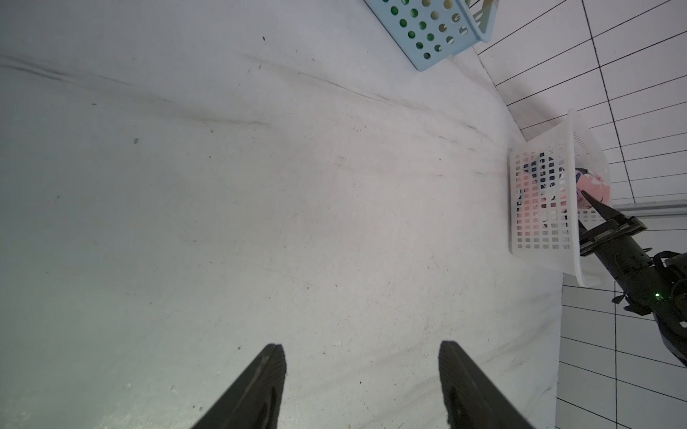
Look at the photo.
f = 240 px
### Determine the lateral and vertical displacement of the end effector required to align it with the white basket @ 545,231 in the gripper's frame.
Right by 326 mm, down by 115 mm

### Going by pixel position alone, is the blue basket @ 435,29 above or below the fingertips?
Above

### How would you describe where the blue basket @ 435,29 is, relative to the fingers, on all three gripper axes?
Right by 95 mm, up by 138 mm, forward by 256 mm

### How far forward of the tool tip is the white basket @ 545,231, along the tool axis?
Approximately 279 mm

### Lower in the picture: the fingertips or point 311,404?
Point 311,404

